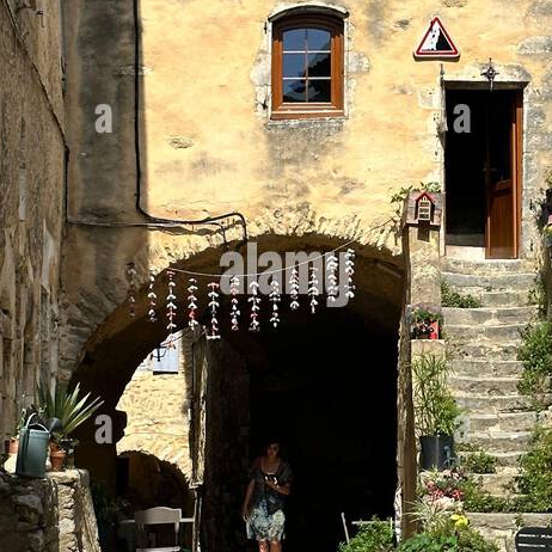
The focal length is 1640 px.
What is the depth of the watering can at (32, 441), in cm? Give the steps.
Opposite edges: (34, 410), (27, 479)
True span ~ 41.9 cm
Span in pixels = sqrt((34 - 27)**2 + (479 - 410)**2) = 69 px
Distance from the camera = focal length * true span / span in pixels = 1640 * 41.9 / 69 = 995.9 cm
